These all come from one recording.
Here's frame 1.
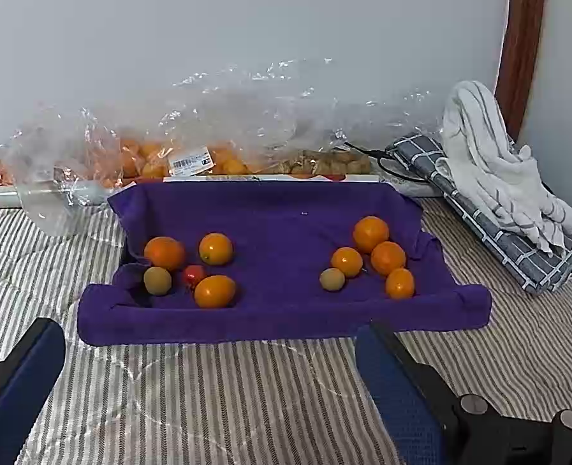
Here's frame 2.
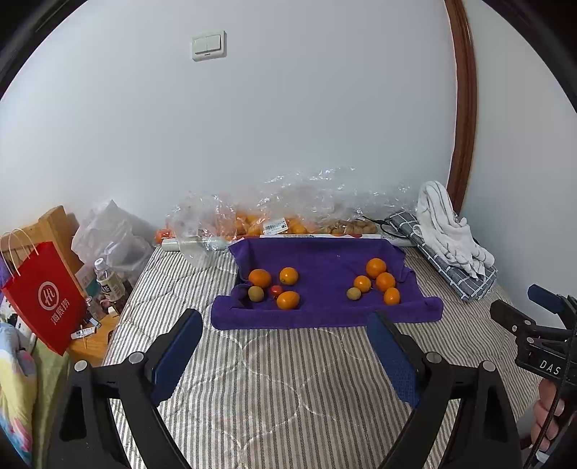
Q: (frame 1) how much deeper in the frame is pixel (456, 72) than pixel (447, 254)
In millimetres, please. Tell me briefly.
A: Close to 191 mm.
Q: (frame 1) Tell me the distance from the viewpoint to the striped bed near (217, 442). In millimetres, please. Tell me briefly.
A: Estimated at 259 mm.
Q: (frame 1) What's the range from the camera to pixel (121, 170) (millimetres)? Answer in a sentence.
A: It's roughly 461 mm from the lens.
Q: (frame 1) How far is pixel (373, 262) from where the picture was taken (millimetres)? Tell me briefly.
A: Looks like 414 mm.
